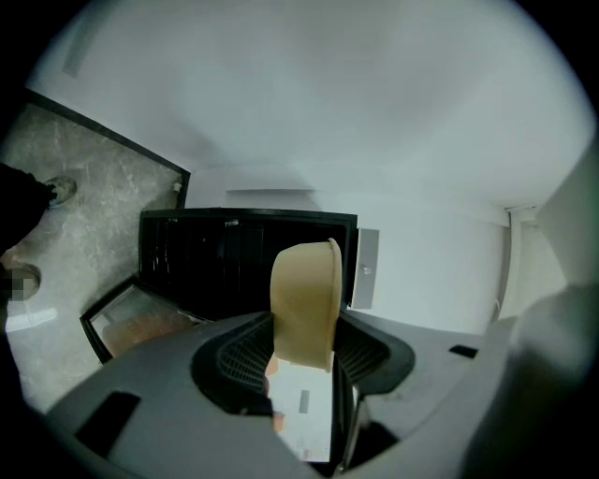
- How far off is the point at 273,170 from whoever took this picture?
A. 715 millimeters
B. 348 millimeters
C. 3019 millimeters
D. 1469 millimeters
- A
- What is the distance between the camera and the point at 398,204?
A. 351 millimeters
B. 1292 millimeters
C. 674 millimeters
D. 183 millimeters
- C
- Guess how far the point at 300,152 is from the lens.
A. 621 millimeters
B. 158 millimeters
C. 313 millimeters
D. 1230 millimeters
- A
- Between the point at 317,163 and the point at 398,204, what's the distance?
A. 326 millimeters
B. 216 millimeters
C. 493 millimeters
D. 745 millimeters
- C
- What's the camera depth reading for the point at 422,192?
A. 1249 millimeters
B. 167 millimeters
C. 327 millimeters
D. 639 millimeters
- D
